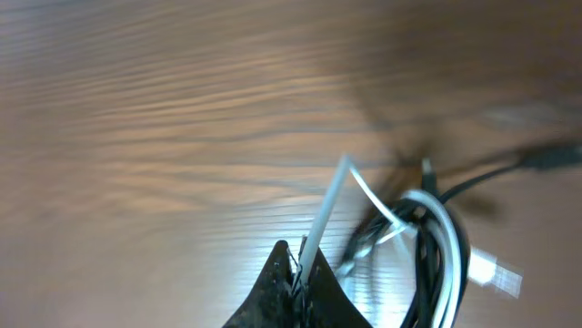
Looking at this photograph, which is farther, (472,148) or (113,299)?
(113,299)

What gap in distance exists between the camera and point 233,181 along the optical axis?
0.761 ft

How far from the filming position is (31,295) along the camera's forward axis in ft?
0.974

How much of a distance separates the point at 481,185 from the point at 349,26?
0.136m

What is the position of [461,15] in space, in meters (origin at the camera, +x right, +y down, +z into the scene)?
(0.110, -0.093, 0.185)

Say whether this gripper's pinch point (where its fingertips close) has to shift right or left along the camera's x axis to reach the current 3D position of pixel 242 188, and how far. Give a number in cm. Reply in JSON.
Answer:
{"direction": "left", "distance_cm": 3.6}

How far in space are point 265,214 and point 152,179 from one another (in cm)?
10.5

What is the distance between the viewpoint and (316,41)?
8.25 inches

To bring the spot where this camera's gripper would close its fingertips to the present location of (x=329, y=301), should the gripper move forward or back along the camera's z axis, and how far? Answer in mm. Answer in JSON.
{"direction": "back", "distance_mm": 33}

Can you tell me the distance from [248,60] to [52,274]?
0.283m

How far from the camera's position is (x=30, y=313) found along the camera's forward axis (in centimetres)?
29.9

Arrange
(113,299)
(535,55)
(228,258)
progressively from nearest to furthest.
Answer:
(535,55) → (228,258) → (113,299)

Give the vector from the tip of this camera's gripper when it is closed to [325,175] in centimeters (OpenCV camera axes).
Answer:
(2.7, -2.6, 11.8)

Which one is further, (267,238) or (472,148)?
(267,238)

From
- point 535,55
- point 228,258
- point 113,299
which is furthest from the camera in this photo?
point 113,299

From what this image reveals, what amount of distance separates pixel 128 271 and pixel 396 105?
26.4 centimetres

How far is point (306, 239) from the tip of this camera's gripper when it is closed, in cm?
12.7

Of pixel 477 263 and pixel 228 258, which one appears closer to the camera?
pixel 477 263

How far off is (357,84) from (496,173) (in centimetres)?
10.5

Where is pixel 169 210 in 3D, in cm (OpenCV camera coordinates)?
(-10.0, 4.0, 24.8)

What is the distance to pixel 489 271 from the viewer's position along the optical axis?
0.619 feet

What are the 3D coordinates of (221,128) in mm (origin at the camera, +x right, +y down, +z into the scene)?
(-53, -27, 232)

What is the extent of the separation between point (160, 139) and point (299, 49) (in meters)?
0.136

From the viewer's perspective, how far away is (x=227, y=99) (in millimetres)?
229

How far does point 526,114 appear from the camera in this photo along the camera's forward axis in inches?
7.04

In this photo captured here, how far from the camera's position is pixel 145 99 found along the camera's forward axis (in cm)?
24.9

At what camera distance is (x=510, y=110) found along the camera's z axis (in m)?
0.181
